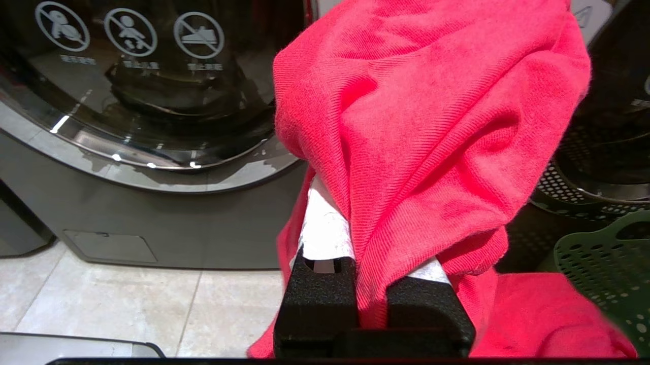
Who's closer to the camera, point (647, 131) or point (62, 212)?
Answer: Point (647, 131).
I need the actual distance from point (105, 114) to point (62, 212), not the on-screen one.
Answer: ~27.8 cm.
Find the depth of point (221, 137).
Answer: ~50.3 cm.
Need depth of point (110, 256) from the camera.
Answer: ~72.4 cm.
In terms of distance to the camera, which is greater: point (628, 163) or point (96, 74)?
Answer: Point (628, 163).
